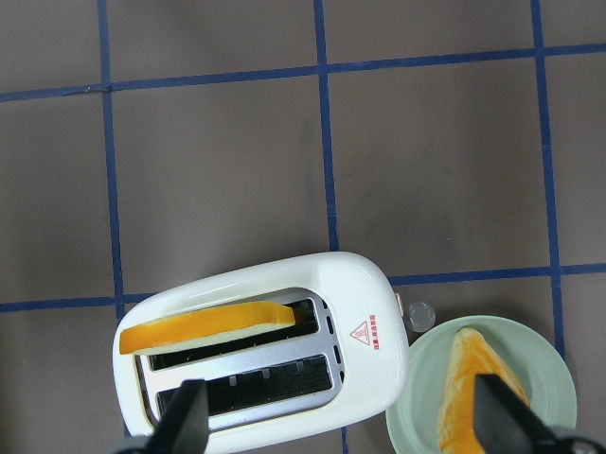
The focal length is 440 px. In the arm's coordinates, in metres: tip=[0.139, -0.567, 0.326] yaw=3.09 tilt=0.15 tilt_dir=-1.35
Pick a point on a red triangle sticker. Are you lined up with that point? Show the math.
Red triangle sticker: pixel (361, 333)
Spot straight below the gripper: (331, 317)
Error right in the picture ≈ 0.022 m
Error up in the picture ≈ -0.012 m
Picture right, in the arm's axes = (cos(yaw), sin(yaw)) = (cos(3.09), sin(3.09)) = (-0.999, 0.052)
Picture up, in the arm's axes = (-sin(yaw), cos(yaw)) = (-0.052, -0.999)
Move = error right × picture right + error up × picture up = 0.022 × (-0.999, 0.052) + (-0.012) × (-0.052, -0.999) = (-0.021, 0.013) m
New position = tip + move = (0.139, -0.567) + (-0.021, 0.013) = (0.118, -0.554) m
Length of the move = √((-0.021)² + 0.013²) = 0.025 m
Lined up (within 0.02 m)? 0.025 ≥ 0.02, so no
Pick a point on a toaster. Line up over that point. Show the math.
Toaster: pixel (323, 374)
Spot straight below the gripper: (331, 317)
Error right in the picture ≈ -0.007 m
Error up in the picture ≈ -0.045 m
Picture right, in the arm's axes = (cos(yaw), sin(yaw)) = (cos(3.09), sin(3.09)) = (-0.999, 0.052)
Picture up, in the arm's axes = (-sin(yaw), cos(yaw)) = (-0.052, -0.999)
Move = error right × picture right + error up × picture up = -0.007 × (-0.999, 0.052) + (-0.045) × (-0.052, -0.999) = (0.009, 0.045) m
New position = tip + move = (0.139, -0.567) + (0.009, 0.045) = (0.148, -0.522) m
Length of the move = √(0.009² + 0.045²) = 0.046 m
Lined up already (within 0.02 m)? 0.046 ≥ 0.02, so no
